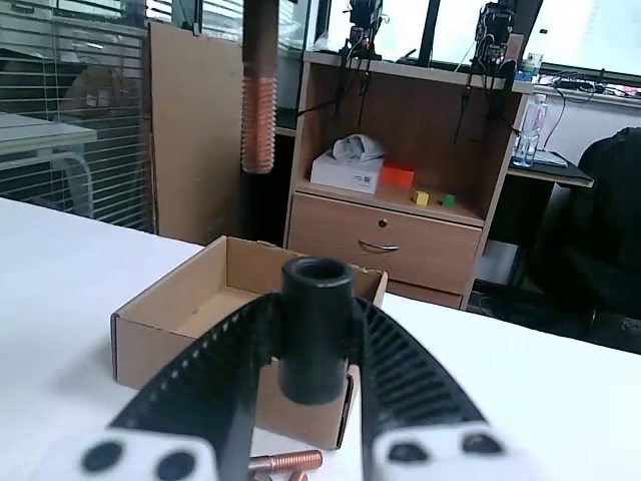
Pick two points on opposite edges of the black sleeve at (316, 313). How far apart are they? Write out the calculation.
True size ≈ 4.3 cm
Edge pixels: (315, 405), (318, 258)
Size in pixels = √((318 − 315)² + (405 − 258)²) = 147 px
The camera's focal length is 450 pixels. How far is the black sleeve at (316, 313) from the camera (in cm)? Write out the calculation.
Depth = focal length × true size / size in pixels = 450 × 4.3 / 147 = 13.2 cm
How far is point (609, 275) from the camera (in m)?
1.477
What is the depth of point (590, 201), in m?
1.570
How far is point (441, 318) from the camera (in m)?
0.417
